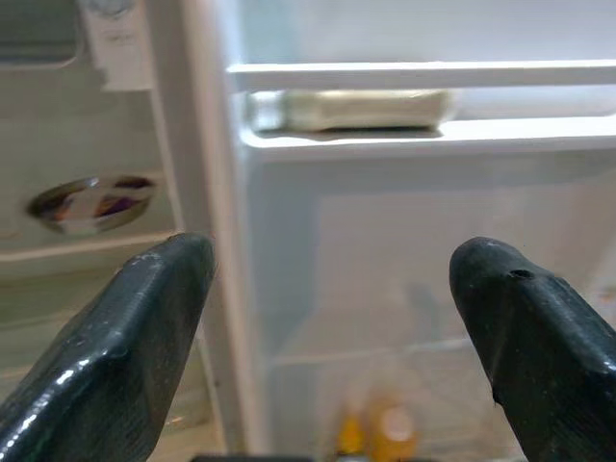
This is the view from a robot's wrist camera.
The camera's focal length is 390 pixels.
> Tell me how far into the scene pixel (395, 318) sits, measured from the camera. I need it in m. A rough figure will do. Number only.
0.41
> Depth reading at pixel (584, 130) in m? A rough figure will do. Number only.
0.29
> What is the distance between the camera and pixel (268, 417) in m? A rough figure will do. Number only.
0.40
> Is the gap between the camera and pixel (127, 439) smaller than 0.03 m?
No.
